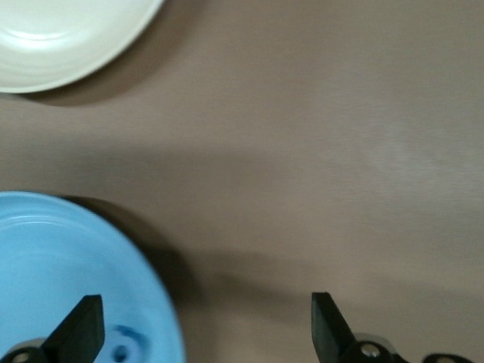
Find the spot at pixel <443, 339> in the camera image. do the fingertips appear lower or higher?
Higher
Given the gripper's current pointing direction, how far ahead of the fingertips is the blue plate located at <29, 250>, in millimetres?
61 mm
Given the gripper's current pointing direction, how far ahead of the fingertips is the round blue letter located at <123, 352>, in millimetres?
45 mm
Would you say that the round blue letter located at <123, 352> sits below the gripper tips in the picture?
Yes
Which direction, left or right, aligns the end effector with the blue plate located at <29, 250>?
Left
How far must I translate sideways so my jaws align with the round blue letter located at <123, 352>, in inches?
2.2 in to the left
